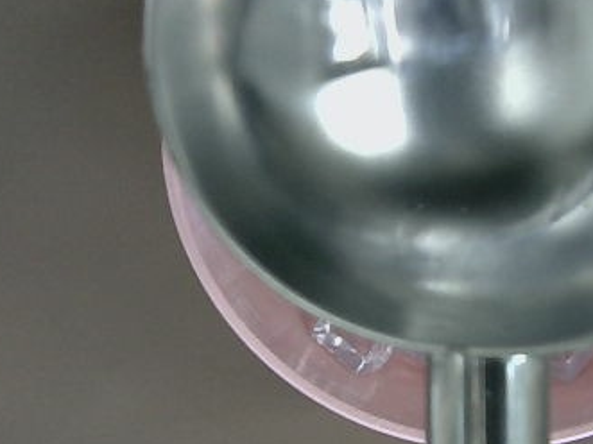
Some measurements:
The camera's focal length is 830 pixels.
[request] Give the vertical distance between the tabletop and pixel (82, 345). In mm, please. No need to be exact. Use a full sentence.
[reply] Pixel (82, 345) is 0 mm above the tabletop.
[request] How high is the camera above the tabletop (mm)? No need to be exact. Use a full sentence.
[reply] The camera is 335 mm above the tabletop.
